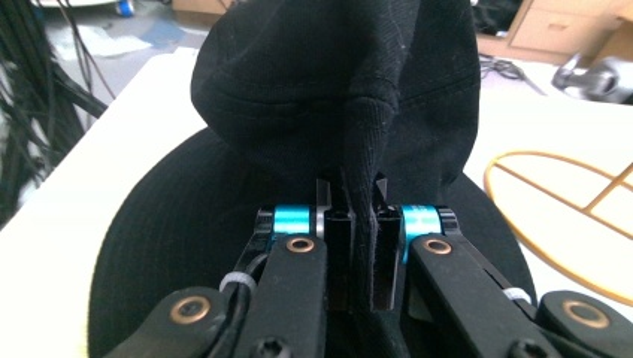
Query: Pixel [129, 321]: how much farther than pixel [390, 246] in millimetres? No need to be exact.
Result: 45 millimetres.
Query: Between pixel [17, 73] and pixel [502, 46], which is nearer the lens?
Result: Pixel [17, 73].
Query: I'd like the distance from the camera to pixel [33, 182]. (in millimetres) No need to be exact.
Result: 927 millimetres.
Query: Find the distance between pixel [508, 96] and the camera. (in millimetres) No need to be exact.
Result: 417 millimetres.
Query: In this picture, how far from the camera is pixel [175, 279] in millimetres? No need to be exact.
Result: 153 millimetres.
